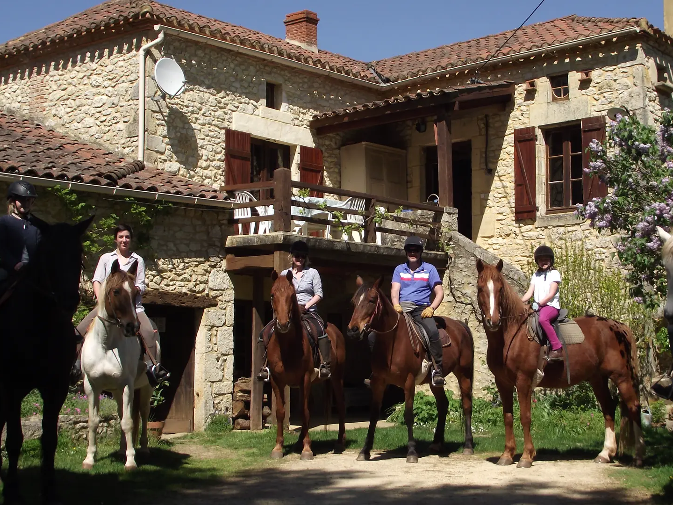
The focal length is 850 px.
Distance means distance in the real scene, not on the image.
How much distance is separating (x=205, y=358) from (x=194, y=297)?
1037 mm

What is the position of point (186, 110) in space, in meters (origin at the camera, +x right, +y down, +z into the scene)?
(-2.69, -2.55, 15.31)

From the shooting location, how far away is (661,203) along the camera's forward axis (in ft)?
28.1

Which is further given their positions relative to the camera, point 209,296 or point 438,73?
point 438,73

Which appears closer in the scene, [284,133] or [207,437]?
[207,437]

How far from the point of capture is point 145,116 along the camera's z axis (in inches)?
573

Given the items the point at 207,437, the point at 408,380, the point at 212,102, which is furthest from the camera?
the point at 212,102

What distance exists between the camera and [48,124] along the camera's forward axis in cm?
1621

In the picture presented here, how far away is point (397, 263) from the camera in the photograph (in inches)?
605

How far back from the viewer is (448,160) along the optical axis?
16225mm

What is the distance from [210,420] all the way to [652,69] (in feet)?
34.3

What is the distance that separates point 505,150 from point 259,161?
5.11m

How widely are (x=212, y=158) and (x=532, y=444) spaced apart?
911 centimetres

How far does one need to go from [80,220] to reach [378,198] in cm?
526

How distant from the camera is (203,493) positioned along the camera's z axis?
7.45 meters

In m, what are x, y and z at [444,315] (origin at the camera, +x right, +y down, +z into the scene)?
(2.02, 1.18, 15.79)

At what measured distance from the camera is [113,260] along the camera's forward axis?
802 cm

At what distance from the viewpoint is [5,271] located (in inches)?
255

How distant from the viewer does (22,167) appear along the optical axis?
38.5 ft

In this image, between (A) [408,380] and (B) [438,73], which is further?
(B) [438,73]

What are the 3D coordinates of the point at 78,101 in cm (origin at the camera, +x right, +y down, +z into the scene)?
(-473, -278, 1573)

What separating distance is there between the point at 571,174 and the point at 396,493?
11047mm

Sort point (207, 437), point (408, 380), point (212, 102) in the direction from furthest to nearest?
point (212, 102), point (207, 437), point (408, 380)
